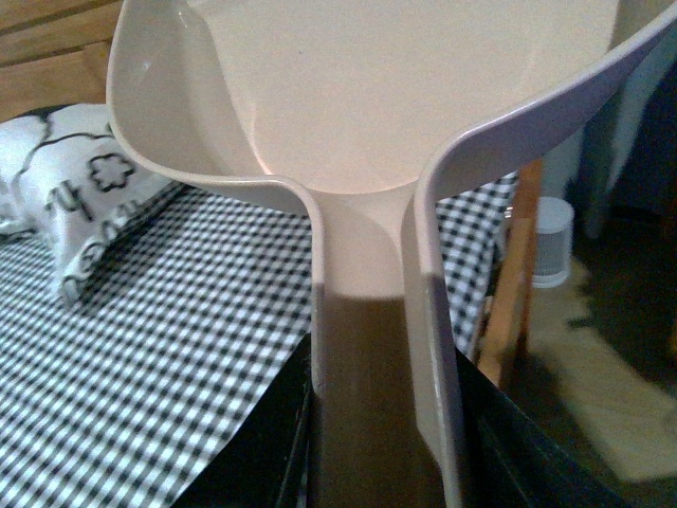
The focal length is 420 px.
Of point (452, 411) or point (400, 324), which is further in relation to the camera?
point (400, 324)

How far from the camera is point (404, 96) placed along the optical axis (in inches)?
7.34

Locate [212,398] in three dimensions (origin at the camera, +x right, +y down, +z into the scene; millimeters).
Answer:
(-121, 134, 404)

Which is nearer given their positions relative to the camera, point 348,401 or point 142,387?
point 348,401

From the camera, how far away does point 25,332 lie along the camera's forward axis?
56.8 centimetres

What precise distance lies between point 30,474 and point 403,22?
49.2cm

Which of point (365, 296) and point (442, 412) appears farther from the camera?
point (365, 296)

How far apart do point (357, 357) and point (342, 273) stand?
0.066ft

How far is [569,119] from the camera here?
97mm

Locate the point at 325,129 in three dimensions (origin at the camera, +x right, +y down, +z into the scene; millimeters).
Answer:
(-6, -61, 197)

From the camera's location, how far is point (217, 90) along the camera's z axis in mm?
226

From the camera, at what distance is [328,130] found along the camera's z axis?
0.196 meters

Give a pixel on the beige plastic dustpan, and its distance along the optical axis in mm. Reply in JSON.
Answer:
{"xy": [360, 95], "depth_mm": 195}

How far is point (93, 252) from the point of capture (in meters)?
0.531

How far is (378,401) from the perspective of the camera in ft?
0.303

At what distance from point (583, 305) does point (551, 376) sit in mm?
252

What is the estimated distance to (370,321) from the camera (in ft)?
0.332

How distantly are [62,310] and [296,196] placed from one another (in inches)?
24.00
